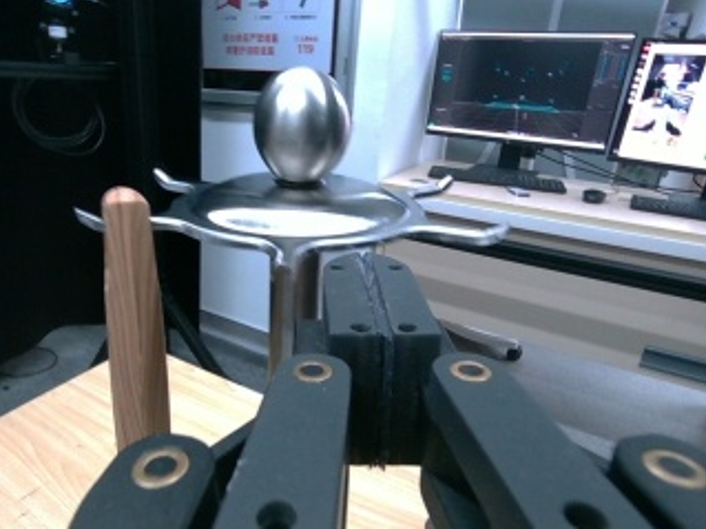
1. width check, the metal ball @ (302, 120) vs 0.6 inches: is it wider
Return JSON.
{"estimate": true}
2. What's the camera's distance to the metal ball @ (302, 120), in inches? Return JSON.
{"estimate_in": 5.7}
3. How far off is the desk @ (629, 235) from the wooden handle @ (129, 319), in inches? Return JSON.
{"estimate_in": 51.5}
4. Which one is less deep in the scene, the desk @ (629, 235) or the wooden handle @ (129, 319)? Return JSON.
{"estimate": "wooden handle"}
